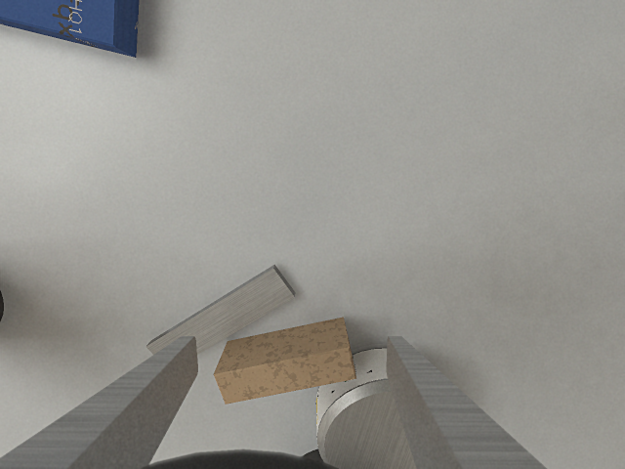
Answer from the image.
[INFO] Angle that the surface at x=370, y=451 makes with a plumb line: 90 degrees
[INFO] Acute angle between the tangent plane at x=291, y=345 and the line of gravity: 0 degrees
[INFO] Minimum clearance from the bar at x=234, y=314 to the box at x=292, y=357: 0.5 centimetres
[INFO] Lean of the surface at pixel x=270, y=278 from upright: 89 degrees
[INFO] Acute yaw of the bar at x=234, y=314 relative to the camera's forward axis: 59 degrees
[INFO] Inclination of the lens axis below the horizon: 73 degrees
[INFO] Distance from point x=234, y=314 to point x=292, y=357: 4.4 centimetres
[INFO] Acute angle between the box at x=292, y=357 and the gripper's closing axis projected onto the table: 13 degrees
